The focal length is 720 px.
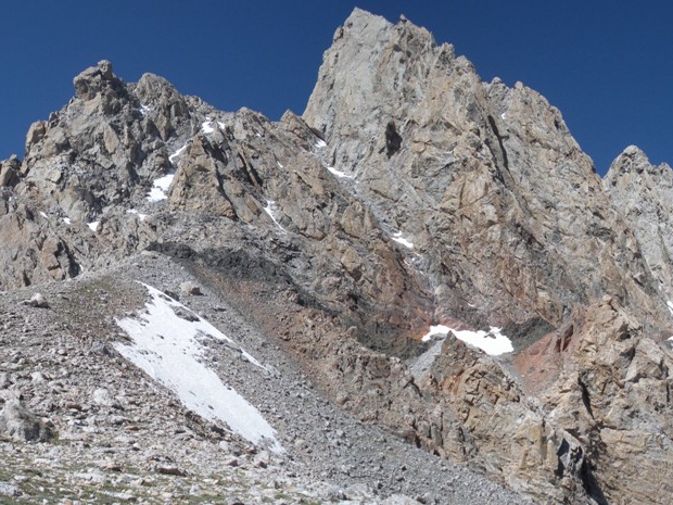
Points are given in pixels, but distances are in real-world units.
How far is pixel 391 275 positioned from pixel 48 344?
4432 centimetres

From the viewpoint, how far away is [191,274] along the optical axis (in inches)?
2222

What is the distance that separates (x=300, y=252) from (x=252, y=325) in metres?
19.6

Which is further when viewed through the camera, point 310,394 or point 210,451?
point 310,394

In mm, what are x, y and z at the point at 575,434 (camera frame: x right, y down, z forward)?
(15817, 12048, 47422)

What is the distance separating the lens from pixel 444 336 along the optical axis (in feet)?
219

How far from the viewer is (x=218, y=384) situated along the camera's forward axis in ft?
118

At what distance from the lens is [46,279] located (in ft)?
228

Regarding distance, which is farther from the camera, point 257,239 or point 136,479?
point 257,239

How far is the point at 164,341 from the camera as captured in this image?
39.4m

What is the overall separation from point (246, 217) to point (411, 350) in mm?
22042

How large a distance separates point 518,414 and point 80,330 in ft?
86.1

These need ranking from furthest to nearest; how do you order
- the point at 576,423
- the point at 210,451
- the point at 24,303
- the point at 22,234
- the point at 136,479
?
the point at 22,234, the point at 576,423, the point at 24,303, the point at 210,451, the point at 136,479

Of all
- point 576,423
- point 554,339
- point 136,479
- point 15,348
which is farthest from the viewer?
point 554,339

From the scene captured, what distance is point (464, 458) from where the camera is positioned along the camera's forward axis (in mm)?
41699

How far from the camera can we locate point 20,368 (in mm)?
26443

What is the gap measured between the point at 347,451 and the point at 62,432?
16.5m

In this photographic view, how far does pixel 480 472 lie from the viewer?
3993 cm

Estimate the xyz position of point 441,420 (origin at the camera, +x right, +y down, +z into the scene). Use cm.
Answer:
(633, 1016, 4357)

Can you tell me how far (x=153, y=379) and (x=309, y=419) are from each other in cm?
830

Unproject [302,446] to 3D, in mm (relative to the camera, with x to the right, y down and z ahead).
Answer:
(-1546, 8826, 32926)

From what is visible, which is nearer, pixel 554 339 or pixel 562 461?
pixel 562 461

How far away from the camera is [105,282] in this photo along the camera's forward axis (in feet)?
153
